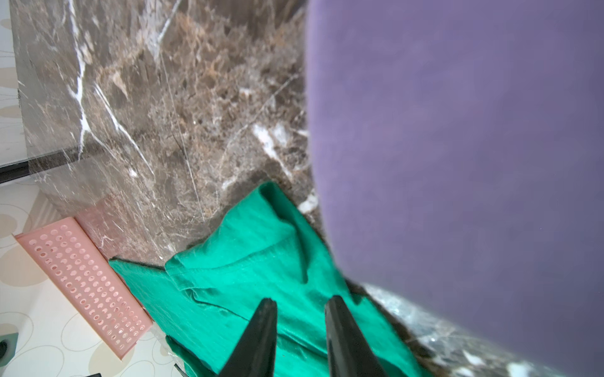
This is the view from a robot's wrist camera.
In gripper-forward terms, how far away is the green cloth at (263,257) from the tips, in meters? Leave out the unit. 0.030
Relative to my fingertips, how far to the side is the green cloth at (263,257), in meters? 0.023 to the left
